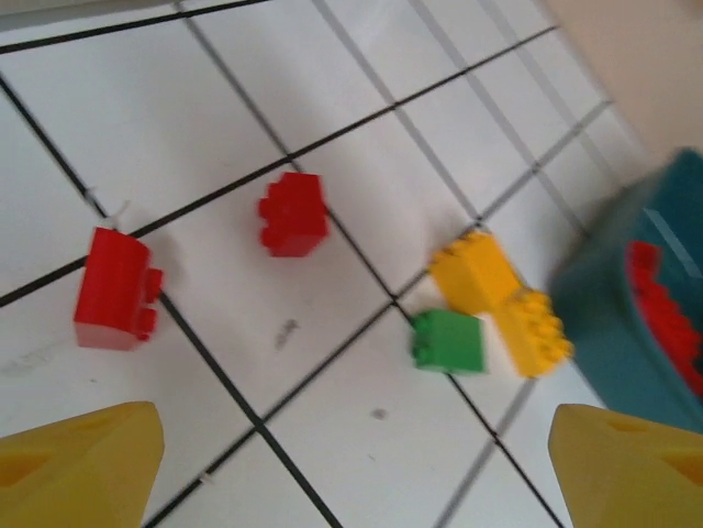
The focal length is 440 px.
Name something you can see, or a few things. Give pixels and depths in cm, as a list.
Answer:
- green brick (448, 340): 23.7 cm

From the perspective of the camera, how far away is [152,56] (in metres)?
0.223

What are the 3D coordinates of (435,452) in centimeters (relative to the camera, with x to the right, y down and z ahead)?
(4.5, 9.8, 22.8)

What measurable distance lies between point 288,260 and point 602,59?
0.441m

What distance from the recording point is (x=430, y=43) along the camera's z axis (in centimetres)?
34.6

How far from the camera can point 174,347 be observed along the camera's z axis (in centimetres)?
18.3

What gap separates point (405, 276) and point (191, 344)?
12.6 centimetres

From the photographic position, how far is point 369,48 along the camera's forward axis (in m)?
0.308

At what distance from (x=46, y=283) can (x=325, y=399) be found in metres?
0.128

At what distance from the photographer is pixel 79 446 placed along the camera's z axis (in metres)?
0.071

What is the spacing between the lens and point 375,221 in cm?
25.9

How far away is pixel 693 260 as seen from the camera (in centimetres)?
41.1

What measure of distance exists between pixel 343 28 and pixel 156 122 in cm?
16.0

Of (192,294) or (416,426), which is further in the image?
(416,426)

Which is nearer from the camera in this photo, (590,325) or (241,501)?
(241,501)

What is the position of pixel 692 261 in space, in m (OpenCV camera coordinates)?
(0.328, -0.005, 0.411)

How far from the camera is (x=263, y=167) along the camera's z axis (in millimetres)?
234

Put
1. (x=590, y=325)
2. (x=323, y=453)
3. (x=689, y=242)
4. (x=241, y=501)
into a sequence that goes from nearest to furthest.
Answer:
(x=241, y=501) < (x=323, y=453) < (x=590, y=325) < (x=689, y=242)
